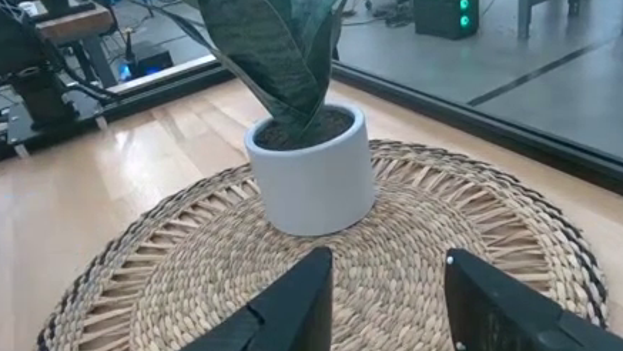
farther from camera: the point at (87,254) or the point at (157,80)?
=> That would be the point at (157,80).
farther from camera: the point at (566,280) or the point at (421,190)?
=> That would be the point at (421,190).
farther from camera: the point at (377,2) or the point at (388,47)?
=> That would be the point at (377,2).
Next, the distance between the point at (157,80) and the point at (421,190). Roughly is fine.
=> approx 560 mm
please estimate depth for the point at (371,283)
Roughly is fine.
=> Looks like 308 mm.
